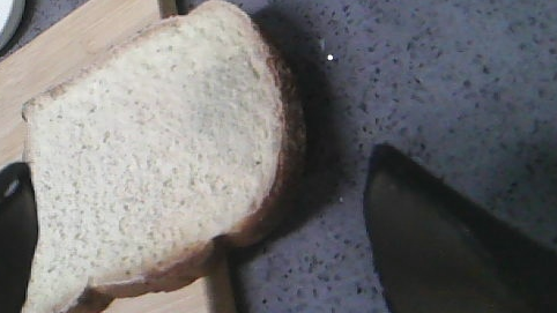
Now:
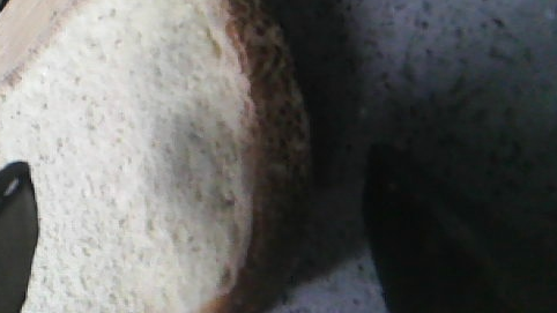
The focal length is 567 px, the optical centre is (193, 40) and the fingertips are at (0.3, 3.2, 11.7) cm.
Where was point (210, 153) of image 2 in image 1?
[247, 133]
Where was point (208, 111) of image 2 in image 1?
[247, 109]
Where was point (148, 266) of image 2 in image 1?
[188, 207]
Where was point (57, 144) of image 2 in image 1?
[103, 136]
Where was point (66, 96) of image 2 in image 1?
[117, 102]
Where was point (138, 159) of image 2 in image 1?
[185, 141]
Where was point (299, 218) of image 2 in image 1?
[299, 176]
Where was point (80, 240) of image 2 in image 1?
[122, 200]
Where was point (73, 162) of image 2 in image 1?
[120, 147]
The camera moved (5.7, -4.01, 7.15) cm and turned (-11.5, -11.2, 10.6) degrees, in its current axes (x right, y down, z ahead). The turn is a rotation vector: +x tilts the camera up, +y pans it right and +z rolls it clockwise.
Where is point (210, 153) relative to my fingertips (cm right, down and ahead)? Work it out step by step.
Match in image 1: (247, 133)
Lens distortion: small
Corrected for the turn = (247, 133) rotated by (11.5, 11.2, -10.6) degrees = (367, -2)
Disparity in x = 367 - 210 = 157 px
Pixels from centre = 367 - 193 = 174 px
Depth = (focal length × move right - pixels from centre × move ahead) / disparity = (567 × 5.7 - 174 × 7.15) / 157 = (3231.9 - 1244.1) / 157 = 1987.8 / 157 = 12.7 cm
Right of the camera = (x - centre x) × depth / focal length = (210 - 193) × 12.7 / 567 = 0.4 cm
Down from the camera = (y - centre y) × depth / focal length = (153 - 40) × 12.7 / 567 = 2.5 cm
From the fingertips = (right, down, depth) - fingertips = (0.4, 2.5, 12.7) - (0.3, 3.2, 11.7) = (0.1, -0.7, 1.0) cm
Would the fingertips close on that exact spot? maybe
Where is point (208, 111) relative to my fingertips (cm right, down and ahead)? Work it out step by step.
Match in image 1: (247, 109)
Lens distortion: small
Corrected for the turn = (247, 109) rotated by (11.5, 11.2, -10.6) degrees = (364, -27)
Disparity in x = 364 - 208 = 156 px
Pixels from centre = 364 - 193 = 171 px
Depth = (focal length × move right - pixels from centre × move ahead) / disparity = (567 × 5.7 - 171 × 7.15) / 156 = (3231.9 - 1222.65) / 156 = 2009.25 / 156 = 12.9 cm
Right of the camera = (x - centre x) × depth / focal length = (208 - 193) × 12.9 / 567 = 0.3 cm
Down from the camera = (y - centre y) × depth / focal length = (111 - 40) × 12.9 / 567 = 1.6 cm
From the fingertips = (right, down, depth) - fingertips = (0.3, 1.6, 12.9) - (0.3, 3.2, 11.7) = (0.0, -1.6, 1.2) cm
Would the fingertips close on that exact spot? no
